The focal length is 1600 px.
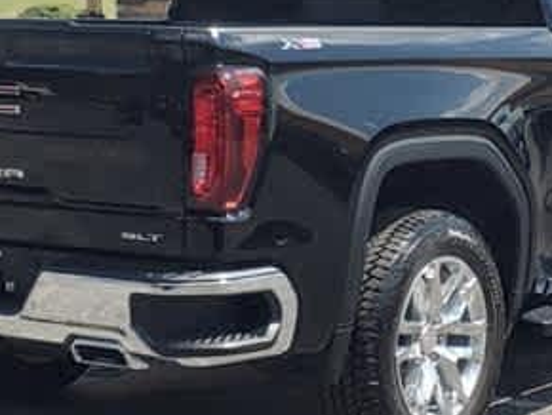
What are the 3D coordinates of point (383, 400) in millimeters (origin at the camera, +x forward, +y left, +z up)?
(4898, -327, -585)

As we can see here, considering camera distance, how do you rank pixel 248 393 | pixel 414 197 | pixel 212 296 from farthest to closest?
pixel 248 393 → pixel 414 197 → pixel 212 296

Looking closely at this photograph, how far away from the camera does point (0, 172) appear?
15.7 ft

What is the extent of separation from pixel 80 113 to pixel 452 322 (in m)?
1.43

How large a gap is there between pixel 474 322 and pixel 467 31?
0.96 m

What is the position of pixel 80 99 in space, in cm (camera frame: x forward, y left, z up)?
(458, 56, 31)

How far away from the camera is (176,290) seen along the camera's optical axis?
173 inches

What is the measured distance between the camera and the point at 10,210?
15.7 ft

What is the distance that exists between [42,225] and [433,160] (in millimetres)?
1239

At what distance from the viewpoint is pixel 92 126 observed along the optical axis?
457 cm

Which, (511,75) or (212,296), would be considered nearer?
(212,296)

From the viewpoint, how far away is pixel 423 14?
5.99 m

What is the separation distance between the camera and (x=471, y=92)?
16.9ft

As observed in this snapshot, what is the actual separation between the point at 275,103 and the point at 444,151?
0.76 m

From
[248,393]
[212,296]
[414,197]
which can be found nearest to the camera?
[212,296]

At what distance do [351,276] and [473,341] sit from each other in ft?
2.37

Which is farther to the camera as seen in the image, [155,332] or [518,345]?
[518,345]

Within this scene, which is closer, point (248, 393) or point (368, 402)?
point (368, 402)

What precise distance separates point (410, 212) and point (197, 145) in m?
1.00

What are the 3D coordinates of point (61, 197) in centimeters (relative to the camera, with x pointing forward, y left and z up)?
(466, 62, 3)

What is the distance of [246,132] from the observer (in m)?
4.44

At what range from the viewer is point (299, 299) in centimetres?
460

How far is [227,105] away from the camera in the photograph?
4388 mm
